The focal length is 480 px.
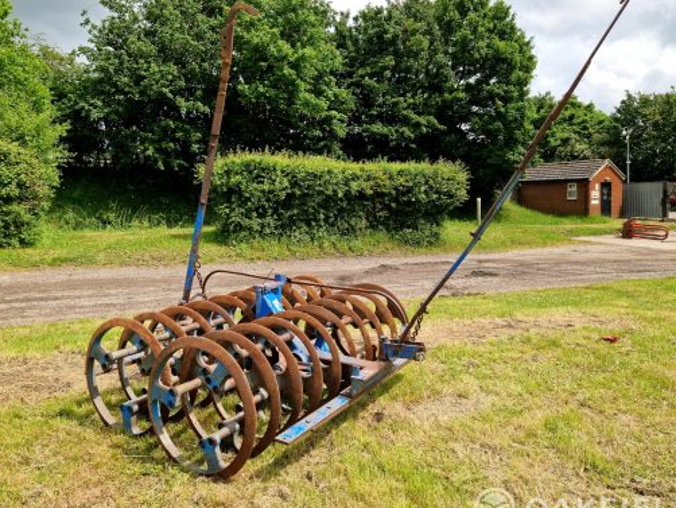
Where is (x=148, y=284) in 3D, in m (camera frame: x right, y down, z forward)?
(-3.81, 0.62, 9.51)

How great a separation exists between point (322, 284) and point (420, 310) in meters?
1.15

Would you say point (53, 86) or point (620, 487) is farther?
point (53, 86)

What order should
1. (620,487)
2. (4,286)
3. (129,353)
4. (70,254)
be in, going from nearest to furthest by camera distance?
(620,487), (129,353), (4,286), (70,254)

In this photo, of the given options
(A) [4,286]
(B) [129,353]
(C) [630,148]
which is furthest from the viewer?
(C) [630,148]

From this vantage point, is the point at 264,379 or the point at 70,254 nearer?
the point at 264,379

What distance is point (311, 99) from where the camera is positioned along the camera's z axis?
2290 cm

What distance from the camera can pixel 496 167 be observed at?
27.7 meters

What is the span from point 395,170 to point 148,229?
31.5 ft

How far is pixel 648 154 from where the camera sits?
50.8 meters

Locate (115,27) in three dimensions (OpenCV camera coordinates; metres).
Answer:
(-10.86, -11.03, 22.61)

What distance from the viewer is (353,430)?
3.59m

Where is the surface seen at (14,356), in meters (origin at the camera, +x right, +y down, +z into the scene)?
(-3.55, 1.12, 5.18)

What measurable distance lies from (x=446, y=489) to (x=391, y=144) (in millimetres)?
25940

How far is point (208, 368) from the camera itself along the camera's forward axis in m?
3.21

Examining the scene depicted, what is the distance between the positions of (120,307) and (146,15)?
21.8 m

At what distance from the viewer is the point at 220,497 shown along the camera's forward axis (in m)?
2.76

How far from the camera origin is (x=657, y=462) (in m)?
3.18

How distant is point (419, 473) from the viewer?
9.93 feet

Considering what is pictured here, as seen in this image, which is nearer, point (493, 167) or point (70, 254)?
point (70, 254)

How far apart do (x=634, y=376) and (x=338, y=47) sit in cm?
2790

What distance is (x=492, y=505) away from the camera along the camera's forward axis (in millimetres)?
2741

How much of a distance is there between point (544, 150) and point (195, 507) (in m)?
43.7
